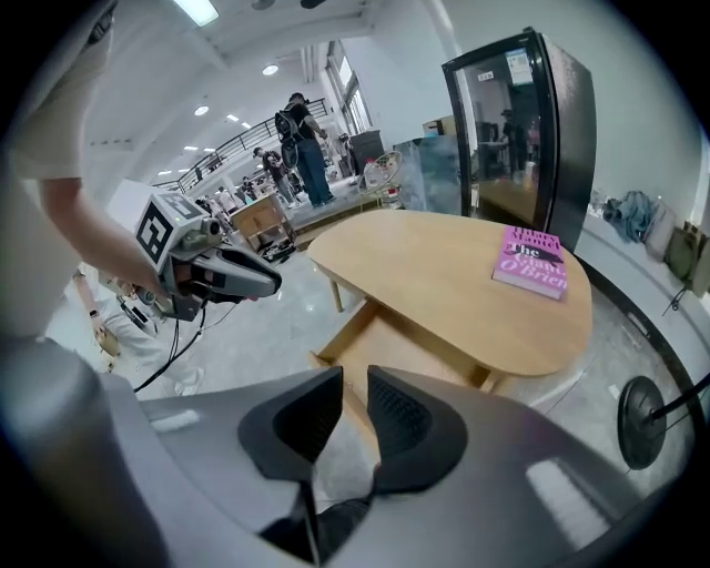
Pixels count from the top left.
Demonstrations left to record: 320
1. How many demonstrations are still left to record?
There are 320 demonstrations left to record.
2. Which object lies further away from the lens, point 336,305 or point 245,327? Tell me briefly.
Looks like point 245,327.
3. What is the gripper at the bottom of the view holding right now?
Nothing, its jaws are empty
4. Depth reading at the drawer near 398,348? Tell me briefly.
39.3 centimetres.
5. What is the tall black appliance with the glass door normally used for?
Keeping food and drinks cold
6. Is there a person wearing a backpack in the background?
Yes, a person in dark clothes is wearing a backpack.
